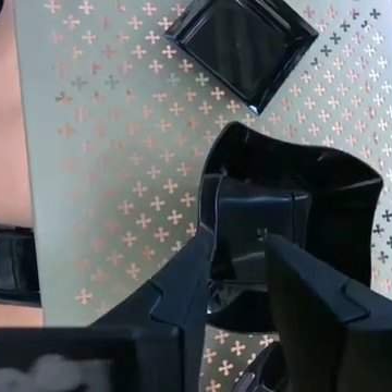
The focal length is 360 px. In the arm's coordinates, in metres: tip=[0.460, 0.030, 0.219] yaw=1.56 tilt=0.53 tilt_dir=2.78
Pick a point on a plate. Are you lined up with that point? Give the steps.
Plate: pixel (342, 207)
Where the gripper would land: (201, 251)
Offset right in the picture: about 0.070 m
Offset up in the picture: about 0.023 m
Picture right, in the arm's axes = (cos(yaw), sin(yaw)) = (cos(1.56), sin(1.56)) = (0.011, 1.000)
Picture up, in the arm's axes = (-sin(yaw), cos(yaw)) = (-1.000, 0.011)
Move = offset right * picture right + offset up * picture up = 0.070 * (0.011, 1.000) + 0.023 * (-1.000, 0.011) = (-0.022, 0.070) m
Target = tip + move = (0.460, 0.030) + (-0.022, 0.070) = (0.438, 0.100) m
Distance to move = sqrt((-0.022)^2 + 0.070^2) = 0.073 m
Lined up (within 0.02 m)? 0.073 >= 0.02, so no
